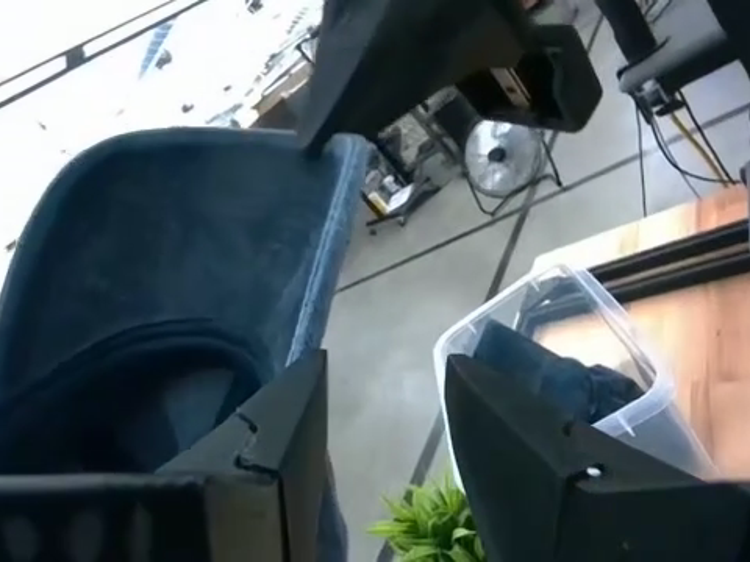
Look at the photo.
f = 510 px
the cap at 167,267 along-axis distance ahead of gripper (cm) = 7.8
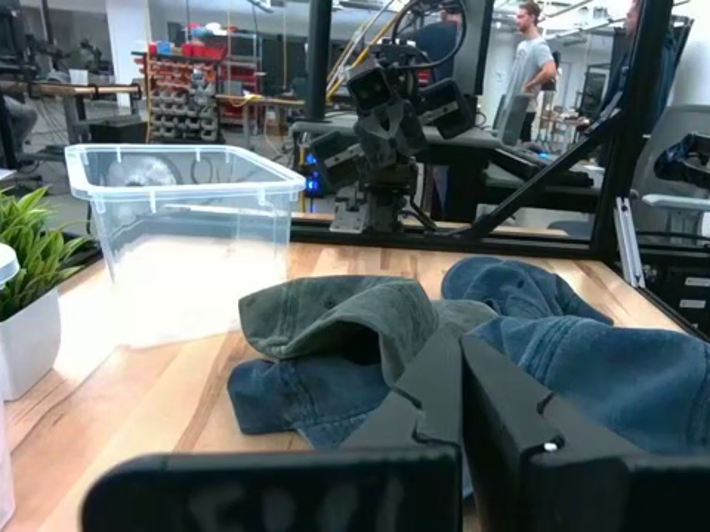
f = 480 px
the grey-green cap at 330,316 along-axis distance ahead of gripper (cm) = 18.7
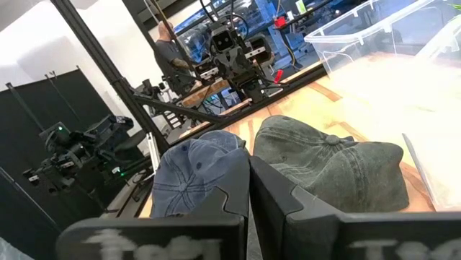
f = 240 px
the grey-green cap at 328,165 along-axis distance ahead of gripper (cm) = 12.8
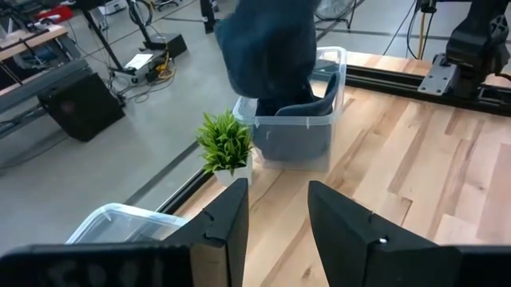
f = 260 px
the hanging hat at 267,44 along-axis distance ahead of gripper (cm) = 30.3
